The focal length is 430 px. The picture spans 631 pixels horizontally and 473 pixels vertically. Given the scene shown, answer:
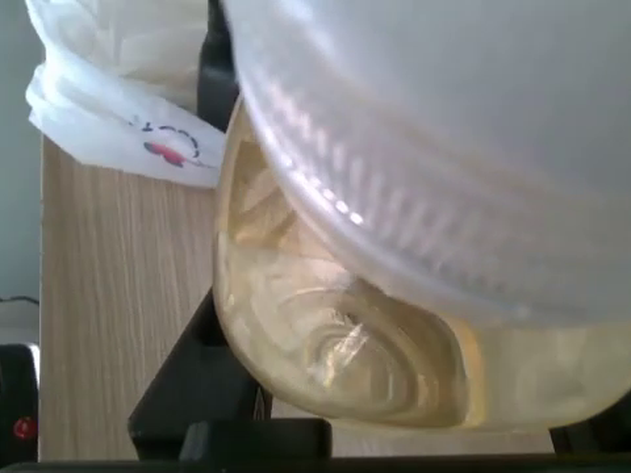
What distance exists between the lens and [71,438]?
270 millimetres

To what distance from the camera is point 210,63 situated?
31.0cm

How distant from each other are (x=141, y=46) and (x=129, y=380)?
26.9 cm

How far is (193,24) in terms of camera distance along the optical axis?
1.305ft

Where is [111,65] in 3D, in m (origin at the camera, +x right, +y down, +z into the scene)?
(-0.160, -0.135, 0.352)

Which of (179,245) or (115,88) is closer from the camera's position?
(115,88)

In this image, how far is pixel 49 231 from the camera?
32.7 cm

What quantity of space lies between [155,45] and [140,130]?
0.379 ft

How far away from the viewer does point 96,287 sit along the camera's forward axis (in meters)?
0.32

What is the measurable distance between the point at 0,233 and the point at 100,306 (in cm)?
93.7

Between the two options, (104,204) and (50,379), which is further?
(104,204)

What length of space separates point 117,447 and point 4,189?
1.07m

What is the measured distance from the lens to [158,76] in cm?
39.0

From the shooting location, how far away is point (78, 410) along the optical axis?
0.28 metres

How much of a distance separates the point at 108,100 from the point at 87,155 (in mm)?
50

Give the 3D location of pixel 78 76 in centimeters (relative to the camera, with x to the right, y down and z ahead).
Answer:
(-15.0, -10.2, 28.7)

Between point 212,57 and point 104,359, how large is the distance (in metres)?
0.22

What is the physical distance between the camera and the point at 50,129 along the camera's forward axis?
31.1cm

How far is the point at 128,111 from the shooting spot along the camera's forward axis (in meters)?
0.30

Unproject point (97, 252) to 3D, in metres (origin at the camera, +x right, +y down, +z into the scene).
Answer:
(-0.157, 0.012, 0.327)

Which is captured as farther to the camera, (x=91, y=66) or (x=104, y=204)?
(x=104, y=204)
